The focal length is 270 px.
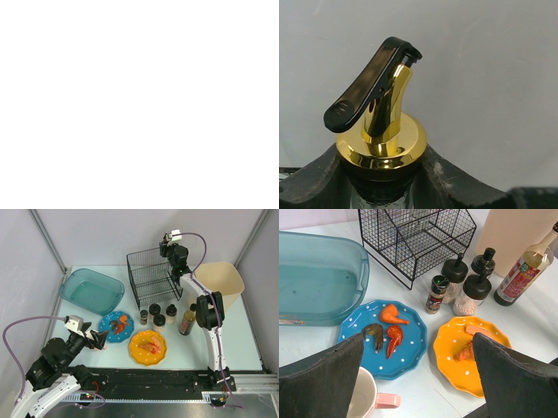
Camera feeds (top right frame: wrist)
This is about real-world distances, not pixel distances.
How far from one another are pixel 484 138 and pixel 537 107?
59 mm

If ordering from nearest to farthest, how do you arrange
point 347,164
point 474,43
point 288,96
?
point 347,164
point 474,43
point 288,96

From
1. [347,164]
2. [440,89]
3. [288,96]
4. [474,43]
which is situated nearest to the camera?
[347,164]

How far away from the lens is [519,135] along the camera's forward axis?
0.265m

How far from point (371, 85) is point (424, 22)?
0.465 ft

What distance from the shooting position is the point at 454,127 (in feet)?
0.908

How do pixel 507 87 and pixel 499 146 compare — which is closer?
pixel 507 87

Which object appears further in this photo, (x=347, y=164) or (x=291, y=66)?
(x=291, y=66)

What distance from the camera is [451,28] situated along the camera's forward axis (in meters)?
0.211

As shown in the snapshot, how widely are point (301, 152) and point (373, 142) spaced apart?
1.057 ft

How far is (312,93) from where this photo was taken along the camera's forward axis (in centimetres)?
29.1

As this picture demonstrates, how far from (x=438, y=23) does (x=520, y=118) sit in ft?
0.369

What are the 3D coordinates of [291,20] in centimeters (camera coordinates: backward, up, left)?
(-23.5, 7.7, 11.5)

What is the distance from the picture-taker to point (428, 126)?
0.284m

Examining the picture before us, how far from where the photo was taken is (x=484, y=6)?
196 millimetres

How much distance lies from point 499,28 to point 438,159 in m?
0.133

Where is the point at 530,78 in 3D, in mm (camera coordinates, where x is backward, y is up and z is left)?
(-225, 20, -86)

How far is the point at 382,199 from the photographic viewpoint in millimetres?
113

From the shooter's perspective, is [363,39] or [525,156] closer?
[363,39]

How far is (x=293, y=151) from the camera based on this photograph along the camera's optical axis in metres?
0.382

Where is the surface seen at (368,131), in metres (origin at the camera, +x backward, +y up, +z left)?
(-0.101, -0.010, 0.019)

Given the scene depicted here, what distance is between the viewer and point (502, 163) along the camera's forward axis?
29.4cm

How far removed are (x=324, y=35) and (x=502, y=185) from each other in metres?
0.247
